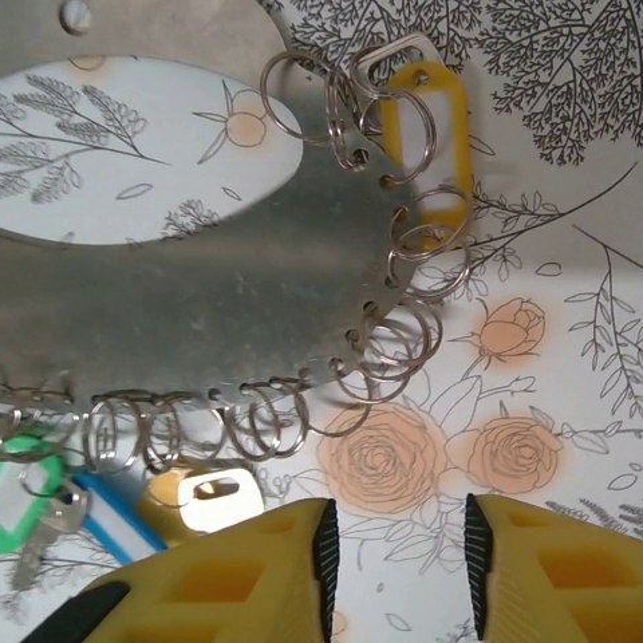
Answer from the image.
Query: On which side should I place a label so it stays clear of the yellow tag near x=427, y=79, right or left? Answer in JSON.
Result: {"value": "left"}
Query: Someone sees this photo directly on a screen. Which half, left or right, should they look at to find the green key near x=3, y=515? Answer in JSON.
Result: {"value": "left"}
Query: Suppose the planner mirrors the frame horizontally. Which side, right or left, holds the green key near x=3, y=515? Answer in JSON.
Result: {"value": "right"}
